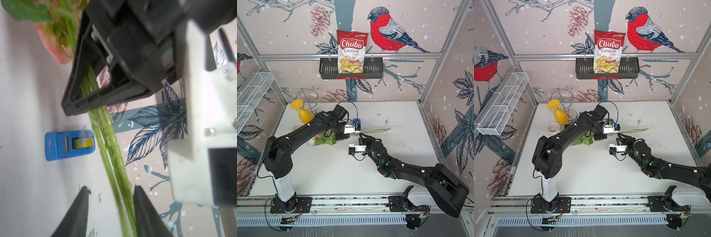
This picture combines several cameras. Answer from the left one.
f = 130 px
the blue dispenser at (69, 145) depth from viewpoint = 268 millimeters
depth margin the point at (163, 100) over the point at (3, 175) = 385 millimeters
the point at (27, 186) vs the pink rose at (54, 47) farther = the point at (27, 186)
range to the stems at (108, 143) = 114 millimeters
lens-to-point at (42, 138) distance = 245 millimeters
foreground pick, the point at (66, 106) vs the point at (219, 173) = the point at (219, 173)
